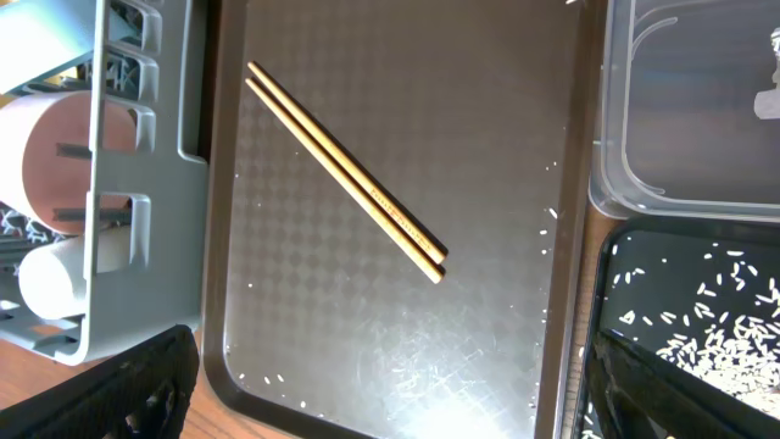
- the brown tray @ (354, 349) left/right of gripper: left
